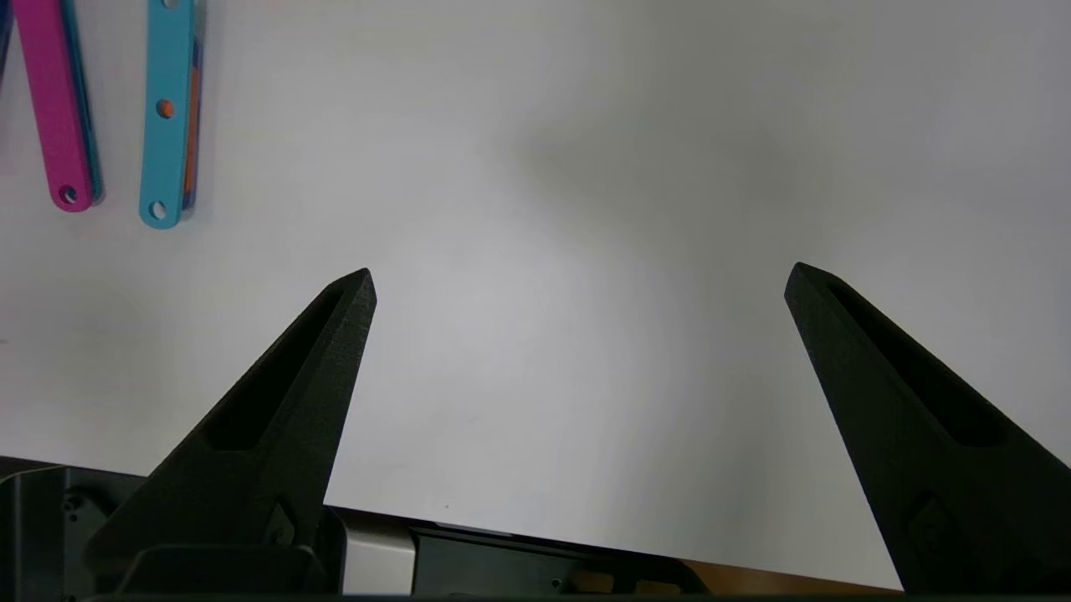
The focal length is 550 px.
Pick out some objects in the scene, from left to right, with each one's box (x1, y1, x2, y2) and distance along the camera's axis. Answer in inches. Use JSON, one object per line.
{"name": "magenta plastic strip", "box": [13, 0, 94, 212], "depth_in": 10.2}
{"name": "blue plastic strip", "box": [139, 0, 195, 229], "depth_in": 10.1}

